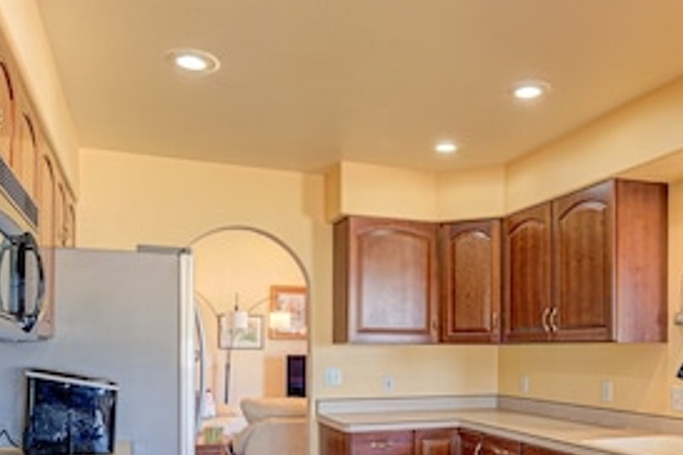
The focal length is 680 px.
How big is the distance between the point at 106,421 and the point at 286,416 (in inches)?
103

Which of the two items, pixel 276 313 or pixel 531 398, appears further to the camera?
pixel 276 313

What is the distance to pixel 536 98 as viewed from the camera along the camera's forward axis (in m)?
2.95

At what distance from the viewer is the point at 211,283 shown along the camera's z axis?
7938mm

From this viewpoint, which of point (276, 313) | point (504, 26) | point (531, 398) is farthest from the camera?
point (276, 313)

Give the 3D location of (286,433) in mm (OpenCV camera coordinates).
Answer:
(-395, 1545, 4891)

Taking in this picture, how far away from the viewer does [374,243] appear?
3.94 m

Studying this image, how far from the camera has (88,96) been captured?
3120 mm

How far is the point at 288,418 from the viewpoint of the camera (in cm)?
502

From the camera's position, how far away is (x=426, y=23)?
2355mm

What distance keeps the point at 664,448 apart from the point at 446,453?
1.24 m

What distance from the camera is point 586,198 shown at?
3.21m

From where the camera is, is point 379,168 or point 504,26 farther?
point 379,168

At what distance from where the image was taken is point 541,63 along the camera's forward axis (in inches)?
102

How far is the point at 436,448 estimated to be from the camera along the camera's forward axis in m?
3.51

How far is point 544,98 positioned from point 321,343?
6.34ft

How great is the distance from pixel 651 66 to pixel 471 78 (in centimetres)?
68

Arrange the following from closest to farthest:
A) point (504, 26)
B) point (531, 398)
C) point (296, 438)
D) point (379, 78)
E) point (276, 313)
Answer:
point (504, 26), point (379, 78), point (531, 398), point (296, 438), point (276, 313)

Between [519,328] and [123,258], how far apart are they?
2.04 metres

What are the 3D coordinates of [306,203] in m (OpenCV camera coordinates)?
(-0.19, -0.12, 4.24)

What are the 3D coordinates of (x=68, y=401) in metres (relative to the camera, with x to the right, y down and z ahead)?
(-1.02, 0.67, 2.60)

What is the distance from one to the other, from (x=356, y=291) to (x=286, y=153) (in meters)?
0.84

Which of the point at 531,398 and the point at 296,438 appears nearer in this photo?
the point at 531,398
